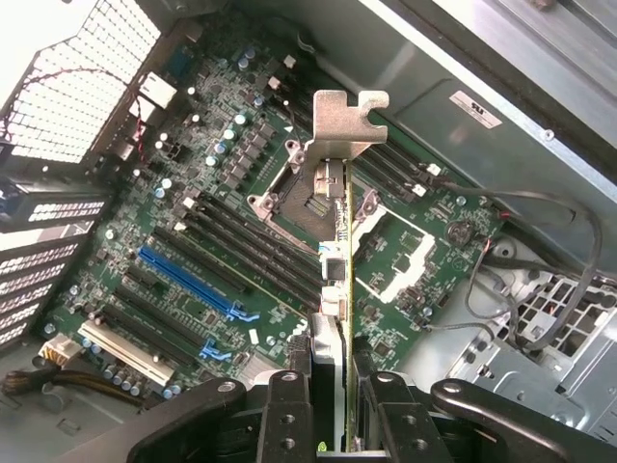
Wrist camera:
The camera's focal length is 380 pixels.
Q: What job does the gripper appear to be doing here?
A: It seems to be holding an expansion card over an open computer case, perhaps to install or remove it.
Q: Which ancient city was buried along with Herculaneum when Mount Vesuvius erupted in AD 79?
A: Pompeii was buried in that eruption.
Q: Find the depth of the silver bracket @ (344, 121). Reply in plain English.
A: Approximately 12.0 centimeters.
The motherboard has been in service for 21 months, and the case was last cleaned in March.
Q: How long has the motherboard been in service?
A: The motherboard has been in service for 21 months.
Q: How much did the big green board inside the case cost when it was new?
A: I can't tell what the board cost from a photo.
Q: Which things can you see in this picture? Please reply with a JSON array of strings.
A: ["black gripper", "expansion card with a metal bracket", "green motherboard", "blue slot", "black slots", "cream-coloured slot", "cables", "metal computer case"]
